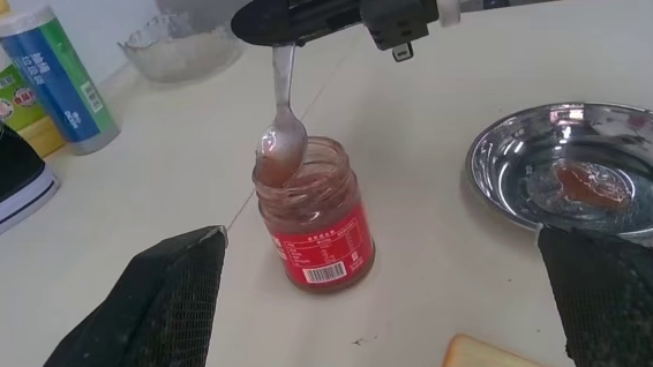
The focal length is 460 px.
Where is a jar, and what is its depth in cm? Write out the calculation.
Pixel: (313, 216)
Edge pixels: (271, 236), (360, 199)
Span in the image = sqrt((360 - 271)^2 + (236 - 199)^2) = 96 px
Actual span: about 5.2 cm
Depth = focal length * actual span / span in the image = 460 * 5.2 / 96 = 24.9 cm
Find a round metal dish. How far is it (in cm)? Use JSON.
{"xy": [625, 172], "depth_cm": 28.9}
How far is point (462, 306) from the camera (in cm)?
24.4
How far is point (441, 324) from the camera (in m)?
0.24
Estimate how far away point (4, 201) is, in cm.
40.8
